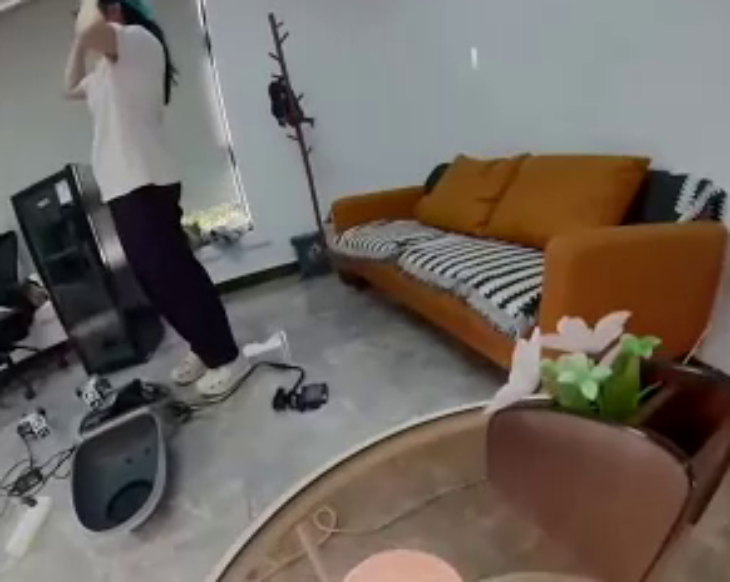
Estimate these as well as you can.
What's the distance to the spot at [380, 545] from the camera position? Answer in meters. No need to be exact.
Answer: 0.29m or so.
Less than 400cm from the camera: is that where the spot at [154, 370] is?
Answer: Yes.
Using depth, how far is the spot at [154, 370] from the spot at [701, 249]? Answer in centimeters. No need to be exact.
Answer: Somewhere around 231cm.
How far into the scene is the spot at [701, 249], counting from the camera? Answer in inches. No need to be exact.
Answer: The spot at [701, 249] sits about 33in away.
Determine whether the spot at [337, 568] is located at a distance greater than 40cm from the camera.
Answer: No.
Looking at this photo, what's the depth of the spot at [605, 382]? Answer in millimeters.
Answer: Maybe 201mm.
